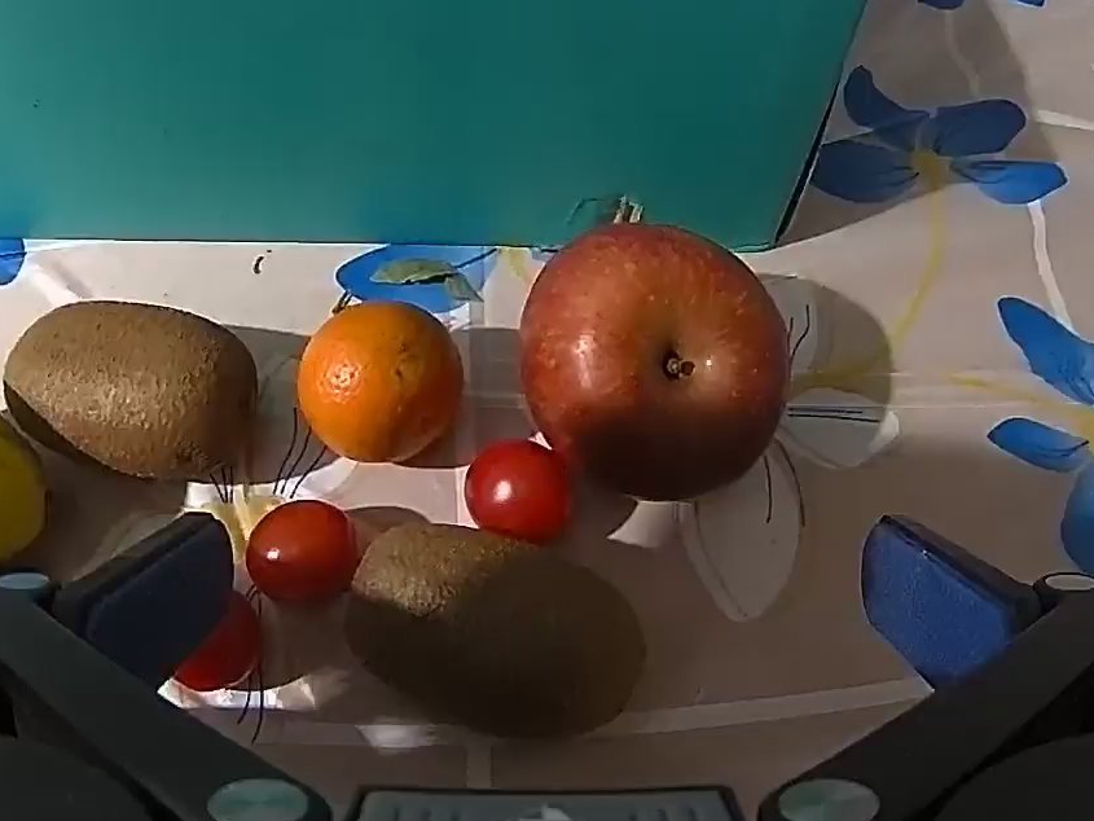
- From the viewpoint of someone looking back toward the camera, is the red apple right of the small orange at (383, 381)?
1. yes 2. no
- 2. no
- To make the red apple's bounding box enclose the small orange at (383, 381) as well, do you extend it on the right or left side?
1. left 2. right
- 1. left
